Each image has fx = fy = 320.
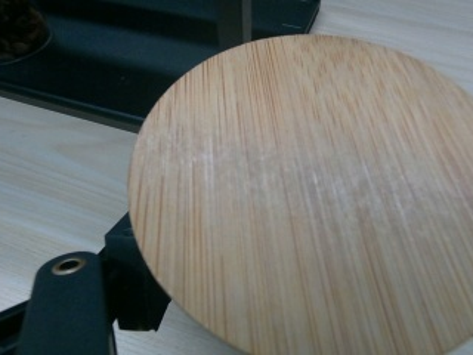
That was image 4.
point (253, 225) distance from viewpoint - 6.4 cm
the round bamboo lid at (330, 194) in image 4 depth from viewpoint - 6.6 cm
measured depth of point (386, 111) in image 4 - 7.6 cm
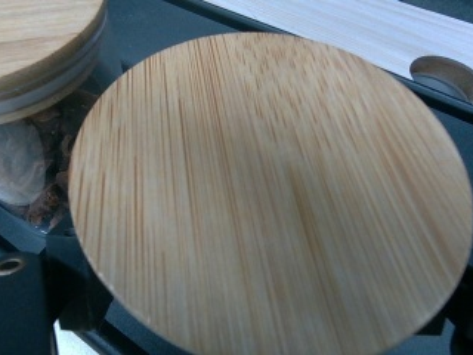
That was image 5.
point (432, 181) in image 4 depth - 6.5 cm
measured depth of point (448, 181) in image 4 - 6.4 cm
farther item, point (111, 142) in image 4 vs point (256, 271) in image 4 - Point (111, 142) in image 4
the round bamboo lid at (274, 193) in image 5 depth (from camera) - 6.9 cm
